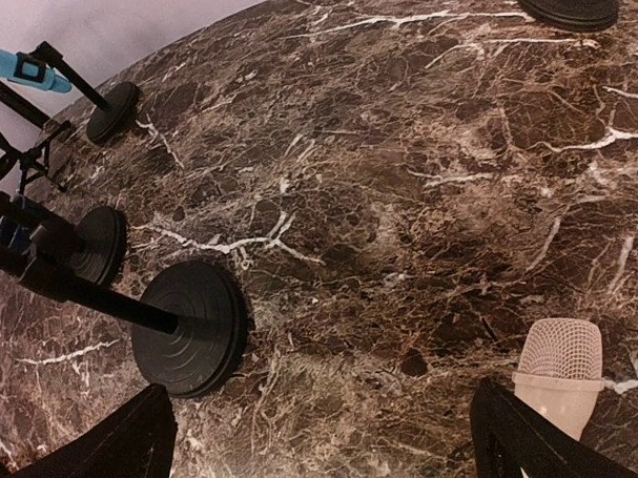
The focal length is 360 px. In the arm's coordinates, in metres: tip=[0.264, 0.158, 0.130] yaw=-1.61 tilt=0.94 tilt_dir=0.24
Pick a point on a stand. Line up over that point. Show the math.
Stand: pixel (574, 2)
Spot straight below the gripper: (396, 395)
Error right in the image ≈ 0.217 m
Error up in the image ≈ 0.297 m
Image right, in the arm's axes = (cos(yaw), sin(yaw)) = (cos(-1.61), sin(-1.61)) = (-0.039, -0.999)
Image up, in the arm's axes = (-sin(yaw), cos(yaw)) = (0.999, -0.039)
Move = error right × image right + error up × image up = 0.217 × (-0.039, -0.999) + 0.297 × (0.999, -0.039) = (0.288, -0.228) m
Target = tip + move = (0.264, 0.158) + (0.288, -0.228) = (0.552, -0.070) m
Length of the move = √(0.288² + (-0.228)²) = 0.367 m
Lined up before moving (within 0.02 m)? 0.367 ≥ 0.02, so no
